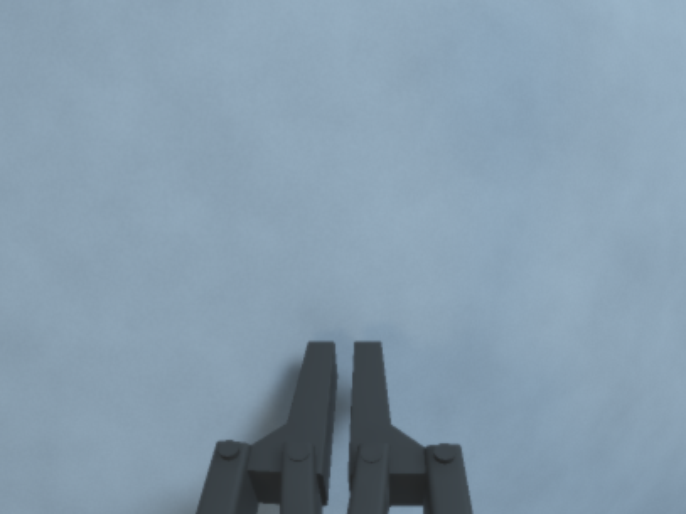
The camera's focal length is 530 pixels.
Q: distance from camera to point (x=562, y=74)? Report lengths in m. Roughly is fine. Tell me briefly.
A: Point (x=562, y=74) lies at roughly 0.15 meters from the camera.
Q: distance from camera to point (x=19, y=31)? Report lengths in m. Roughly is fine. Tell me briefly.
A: Point (x=19, y=31) lies at roughly 0.11 meters from the camera.
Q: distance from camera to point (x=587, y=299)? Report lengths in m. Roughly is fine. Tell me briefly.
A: Point (x=587, y=299) lies at roughly 0.17 meters from the camera.
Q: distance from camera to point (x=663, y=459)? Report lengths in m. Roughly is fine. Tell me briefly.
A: Point (x=663, y=459) lies at roughly 0.21 meters from the camera.
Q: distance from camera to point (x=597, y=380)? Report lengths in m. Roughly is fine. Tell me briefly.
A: Point (x=597, y=380) lies at roughly 0.18 meters from the camera.
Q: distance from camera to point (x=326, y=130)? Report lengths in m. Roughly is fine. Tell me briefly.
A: Point (x=326, y=130) lies at roughly 0.14 meters from the camera.
